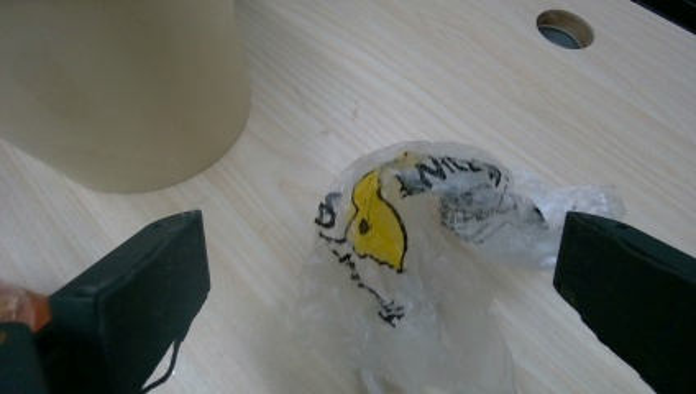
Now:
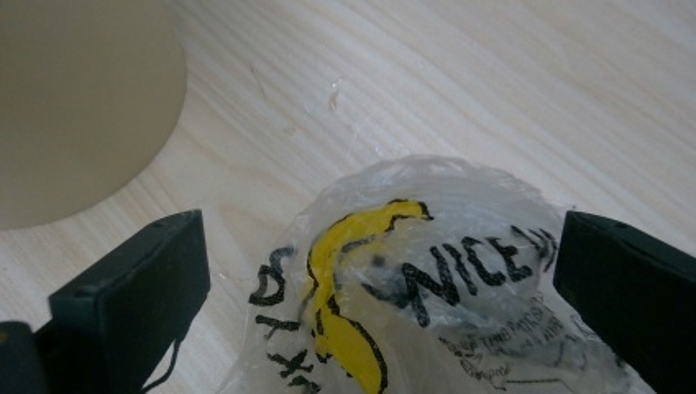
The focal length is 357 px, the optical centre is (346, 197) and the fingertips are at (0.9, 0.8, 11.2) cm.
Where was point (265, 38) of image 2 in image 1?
[306, 71]
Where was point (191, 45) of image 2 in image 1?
[254, 74]
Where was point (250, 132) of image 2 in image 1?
[297, 133]
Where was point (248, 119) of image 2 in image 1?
[295, 124]
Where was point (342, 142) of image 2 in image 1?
[361, 140]
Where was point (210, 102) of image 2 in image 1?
[268, 112]
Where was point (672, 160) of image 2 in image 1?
[591, 158]
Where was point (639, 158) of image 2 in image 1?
[569, 156]
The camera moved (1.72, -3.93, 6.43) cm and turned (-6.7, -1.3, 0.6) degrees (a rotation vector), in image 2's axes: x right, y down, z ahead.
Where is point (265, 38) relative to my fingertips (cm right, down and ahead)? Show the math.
In image 1: (306, 71)
Lens distortion: small
With the camera's turn undone = (306, 71) rotated by (6.7, 1.3, -0.6) degrees = (311, 23)
Shift in x = 311 - 265 = 46 px
Pixels from centre = 311 - 346 = -35 px
Depth = (focal length * move right - pixels from centre * move ahead) / shift = (357 * 1.72 - (-35) * 6.43) / 46 = (614.04 - (-225.05)) / 46 = 839.09 / 46 = 18.2 cm
Right of the camera = (x - centre x) * depth / focal length = (265 - 346) * 18.2 / 357 = -4.1 cm
Down from the camera = (y - centre y) * depth / focal length = (38 - 197) * 18.2 / 357 = -8.1 cm
Offset = (right, down, depth) - fingertips = (-4.1, -8.1, 18.2) - (0.9, 0.8, 11.2) = (-5.0, -8.9, 7.0) cm
Would the fingertips close on that exact spot? no
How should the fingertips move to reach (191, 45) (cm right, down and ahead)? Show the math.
In image 1: (254, 74)
Lens distortion: small
With the camera's turn undone = (254, 74) rotated by (6.7, 1.3, -0.6) degrees = (257, 27)
Shift in x = 257 - 191 = 66 px
Pixels from centre = 257 - 346 = -89 px
Depth = (focal length * move right - pixels from centre * move ahead) / shift = (357 * 1.72 - (-89) * 6.43) / 66 = (614.04 - (-572.27)) / 66 = 1186.31 / 66 = 18.0 cm
Right of the camera ≈ -7.9 cm
Down from the camera ≈ -7.8 cm
Offset = (right, down, depth) - fingertips = (-7.9, -7.8, 18.0) - (0.9, 0.8, 11.2) = (-8.8, -8.6, 6.8) cm
Would the fingertips close on that exact spot? no
